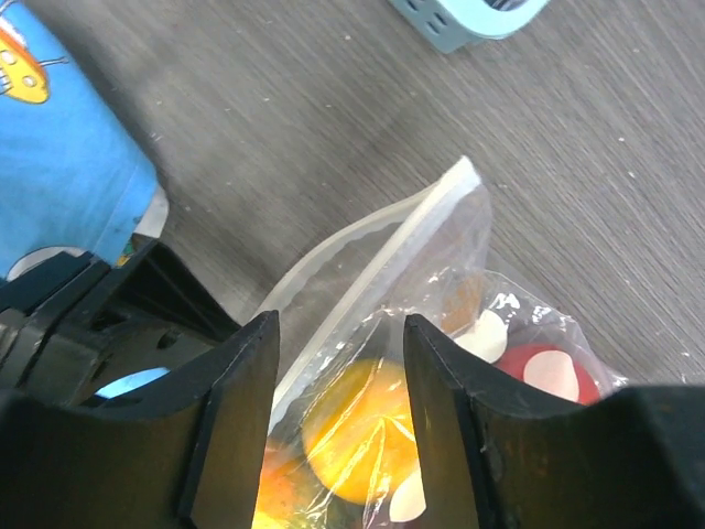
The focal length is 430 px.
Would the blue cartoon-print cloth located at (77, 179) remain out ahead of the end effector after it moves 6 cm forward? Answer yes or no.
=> Yes.
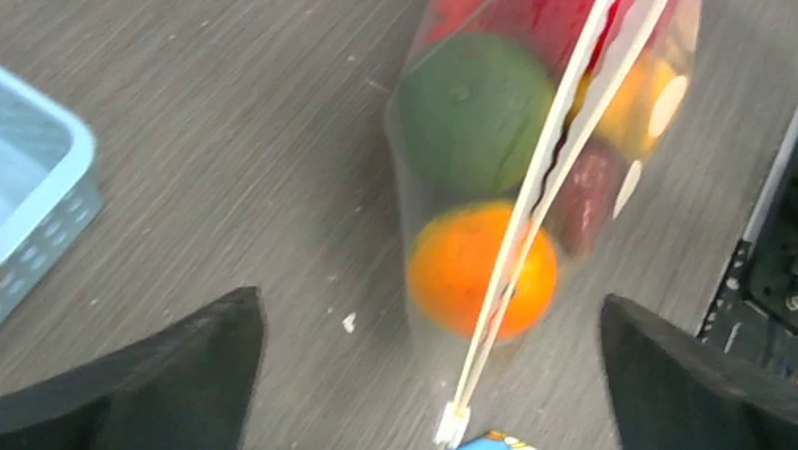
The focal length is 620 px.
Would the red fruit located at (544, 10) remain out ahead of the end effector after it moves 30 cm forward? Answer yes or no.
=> No.
